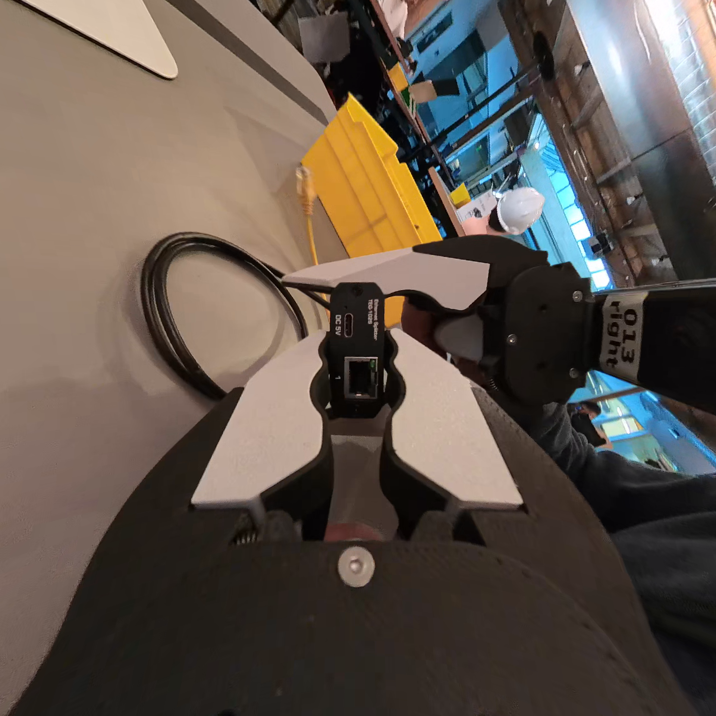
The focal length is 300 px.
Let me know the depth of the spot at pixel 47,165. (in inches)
6 in
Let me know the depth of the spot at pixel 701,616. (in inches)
8 in
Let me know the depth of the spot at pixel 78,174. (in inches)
7 in
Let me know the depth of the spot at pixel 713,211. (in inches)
115 in
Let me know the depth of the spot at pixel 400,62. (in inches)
91 in
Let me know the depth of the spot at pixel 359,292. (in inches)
5 in
